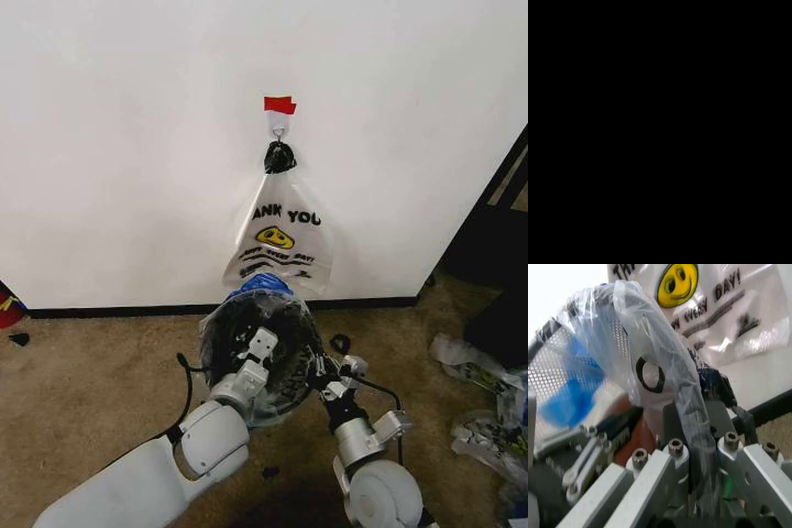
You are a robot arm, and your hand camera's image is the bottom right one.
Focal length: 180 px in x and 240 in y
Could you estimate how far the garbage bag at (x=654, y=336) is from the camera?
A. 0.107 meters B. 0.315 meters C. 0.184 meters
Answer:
A.
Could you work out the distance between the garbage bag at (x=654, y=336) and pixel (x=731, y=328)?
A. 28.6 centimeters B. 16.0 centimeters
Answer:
A.
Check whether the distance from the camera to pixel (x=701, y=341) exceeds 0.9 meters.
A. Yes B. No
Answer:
B.
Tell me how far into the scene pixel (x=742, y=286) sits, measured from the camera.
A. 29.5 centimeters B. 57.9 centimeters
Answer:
A.
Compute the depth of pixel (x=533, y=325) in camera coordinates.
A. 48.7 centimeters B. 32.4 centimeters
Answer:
A.
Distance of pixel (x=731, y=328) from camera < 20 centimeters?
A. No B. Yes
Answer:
A.
